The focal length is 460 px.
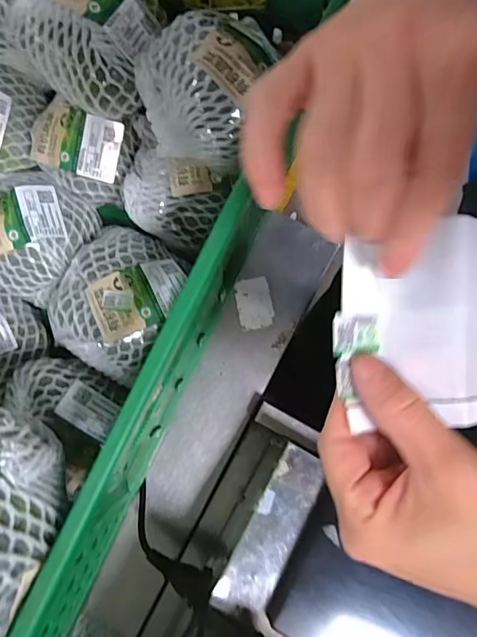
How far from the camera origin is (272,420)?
469 millimetres

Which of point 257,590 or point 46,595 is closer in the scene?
point 46,595

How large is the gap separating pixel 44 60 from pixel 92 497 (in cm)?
34.1

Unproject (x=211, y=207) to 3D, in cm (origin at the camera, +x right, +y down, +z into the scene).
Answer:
(-2.4, -10.1, 41.6)

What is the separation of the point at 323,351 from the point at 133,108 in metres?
0.310

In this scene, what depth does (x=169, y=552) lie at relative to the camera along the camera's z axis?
483 millimetres

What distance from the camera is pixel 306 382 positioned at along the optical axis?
49.5cm

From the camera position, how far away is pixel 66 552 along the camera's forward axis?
265mm

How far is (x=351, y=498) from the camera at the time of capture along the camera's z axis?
0.186 metres

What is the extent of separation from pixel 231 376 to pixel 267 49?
310mm

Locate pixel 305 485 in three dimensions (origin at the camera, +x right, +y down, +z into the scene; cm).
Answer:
(5.9, 14.5, 40.2)

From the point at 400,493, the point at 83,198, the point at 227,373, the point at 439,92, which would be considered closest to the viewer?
the point at 439,92

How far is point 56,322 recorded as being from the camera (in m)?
0.400

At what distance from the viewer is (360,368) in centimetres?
20.1

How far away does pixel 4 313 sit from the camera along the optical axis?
415 mm

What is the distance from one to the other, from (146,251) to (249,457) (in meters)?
0.246

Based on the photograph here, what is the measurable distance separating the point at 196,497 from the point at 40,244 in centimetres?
29.3

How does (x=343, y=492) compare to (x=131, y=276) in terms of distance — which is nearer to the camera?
(x=343, y=492)

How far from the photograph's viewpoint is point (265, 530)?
39.2 centimetres

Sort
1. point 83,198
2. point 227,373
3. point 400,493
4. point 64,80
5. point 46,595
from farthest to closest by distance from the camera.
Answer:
1. point 227,373
2. point 83,198
3. point 64,80
4. point 46,595
5. point 400,493

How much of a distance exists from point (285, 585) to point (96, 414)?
212mm

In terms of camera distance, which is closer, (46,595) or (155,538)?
(46,595)

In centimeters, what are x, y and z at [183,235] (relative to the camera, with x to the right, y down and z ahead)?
(-5.2, -7.8, 43.3)
